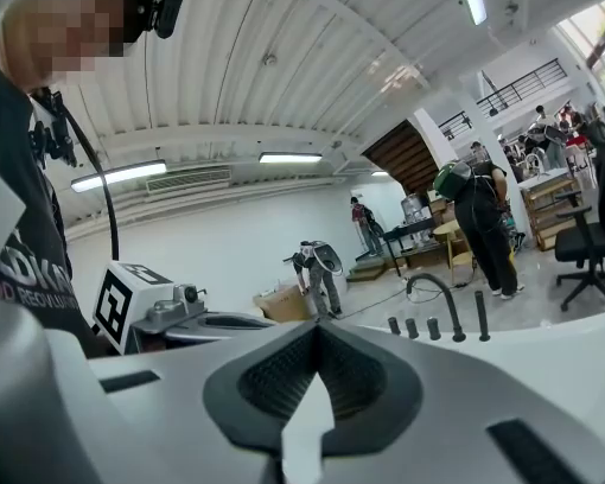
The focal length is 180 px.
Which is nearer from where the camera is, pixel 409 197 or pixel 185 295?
pixel 185 295

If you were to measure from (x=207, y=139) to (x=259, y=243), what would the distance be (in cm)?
181.3

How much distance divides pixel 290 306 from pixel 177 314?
8.075ft

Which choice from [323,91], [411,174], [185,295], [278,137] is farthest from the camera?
[411,174]

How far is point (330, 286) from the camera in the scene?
2.411 meters

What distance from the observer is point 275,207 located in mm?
3325

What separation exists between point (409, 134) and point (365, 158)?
113.0cm

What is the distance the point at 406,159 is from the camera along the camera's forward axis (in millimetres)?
2987

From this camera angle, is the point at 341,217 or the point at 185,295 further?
the point at 341,217

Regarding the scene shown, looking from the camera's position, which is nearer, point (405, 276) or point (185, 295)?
point (185, 295)

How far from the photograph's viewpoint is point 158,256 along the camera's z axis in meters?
2.263

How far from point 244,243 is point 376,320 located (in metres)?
2.256

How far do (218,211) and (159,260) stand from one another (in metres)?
1.179

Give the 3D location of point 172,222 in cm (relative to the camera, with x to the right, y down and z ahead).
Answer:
(-199.4, -27.3, 243.8)

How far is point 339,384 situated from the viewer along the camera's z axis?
0.266ft

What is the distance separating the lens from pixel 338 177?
12.880ft

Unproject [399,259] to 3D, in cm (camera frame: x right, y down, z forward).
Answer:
(166.2, 31.5, 283.2)

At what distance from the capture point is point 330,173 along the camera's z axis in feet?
12.814

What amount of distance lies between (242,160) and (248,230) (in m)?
1.150

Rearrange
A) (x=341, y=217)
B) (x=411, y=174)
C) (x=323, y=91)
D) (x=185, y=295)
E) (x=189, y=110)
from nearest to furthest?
(x=185, y=295) < (x=189, y=110) < (x=323, y=91) < (x=411, y=174) < (x=341, y=217)

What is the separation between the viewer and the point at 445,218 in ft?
7.089

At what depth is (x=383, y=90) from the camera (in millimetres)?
1655

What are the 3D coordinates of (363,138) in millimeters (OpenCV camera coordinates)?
(1096, -1893, 2837)
